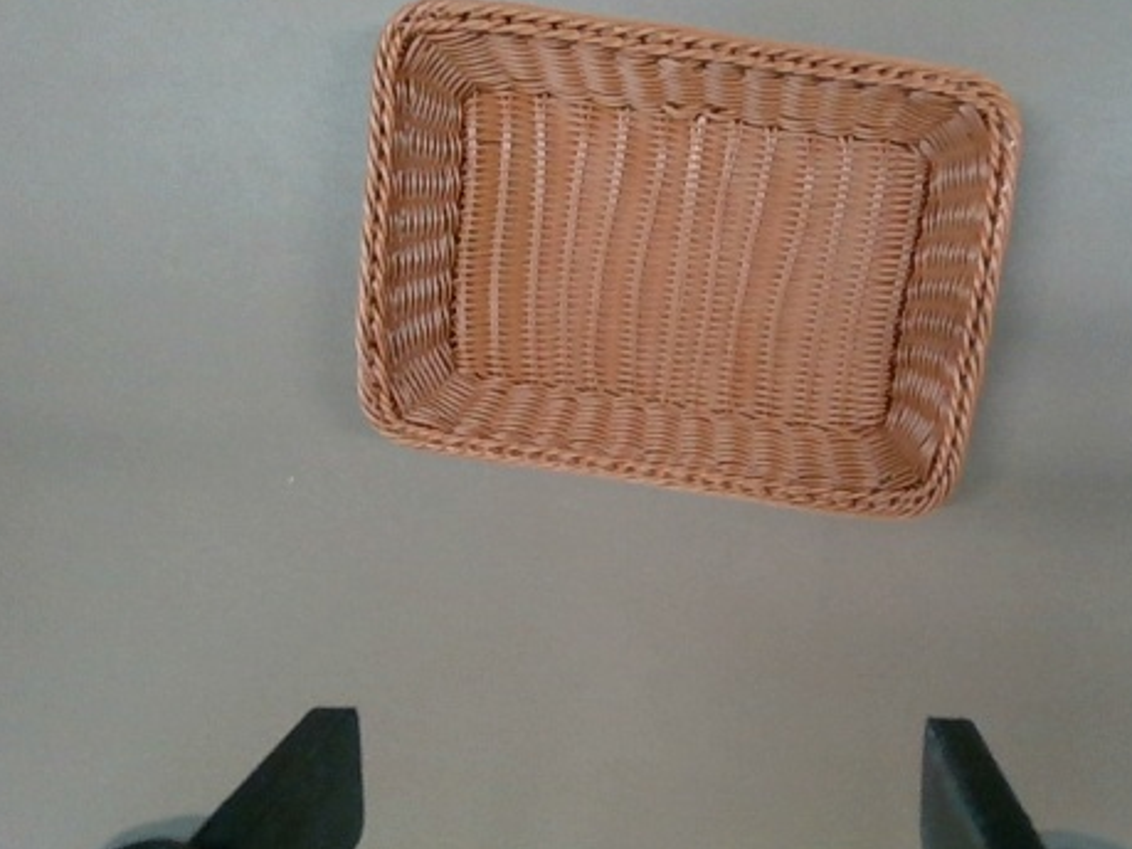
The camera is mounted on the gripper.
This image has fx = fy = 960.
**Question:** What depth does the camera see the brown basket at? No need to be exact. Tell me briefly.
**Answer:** Its depth is about 57 cm.

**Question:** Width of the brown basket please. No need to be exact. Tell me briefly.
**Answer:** Roughly 24 cm.

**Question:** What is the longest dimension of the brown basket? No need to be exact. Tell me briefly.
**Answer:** I'd say 34 cm.

